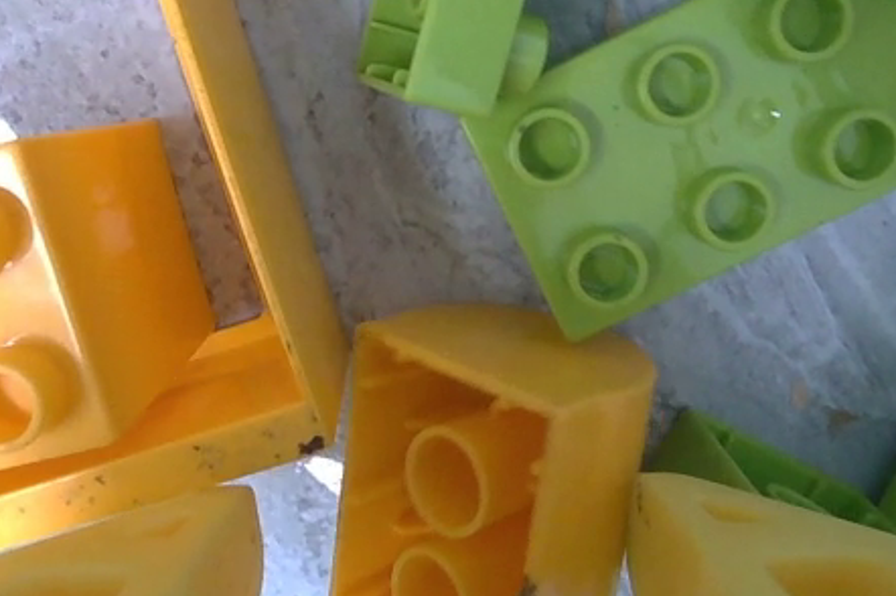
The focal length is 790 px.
<question>To help someone find the orange lego at 495,432, should I tell them to look right of the green brick at 864,61 in the image?
A: no B: yes</question>
<answer>A</answer>
<question>Would a leftward swipe starting at the green brick at 864,61, as seen by the camera, head toward the orange lego at 495,432?
A: no B: yes</question>
<answer>B</answer>
